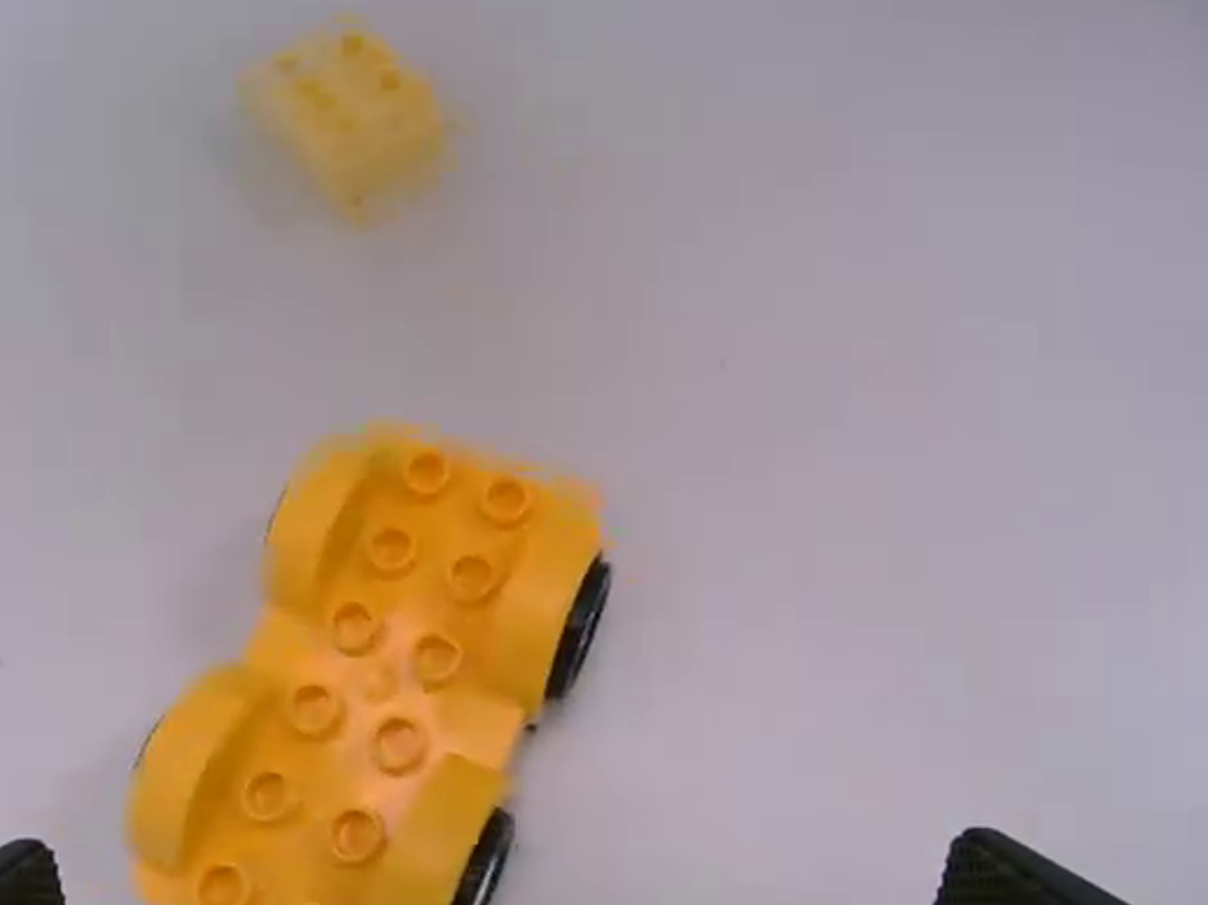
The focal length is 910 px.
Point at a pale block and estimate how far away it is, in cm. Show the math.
Pixel: (350, 117)
Endpoints: (288, 45), (420, 187)
Apparent span = sqrt((420 - 288)**2 + (187 - 45)**2) = 194 px
True span ~ 4.5 cm
Distance from the camera = focal length * true span / apparent span = 910 * 4.5 / 194 = 21.1 cm
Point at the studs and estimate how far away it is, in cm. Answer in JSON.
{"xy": [399, 745], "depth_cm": 15.6}
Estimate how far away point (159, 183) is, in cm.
23.6
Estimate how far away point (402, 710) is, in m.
0.157
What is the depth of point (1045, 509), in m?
0.186
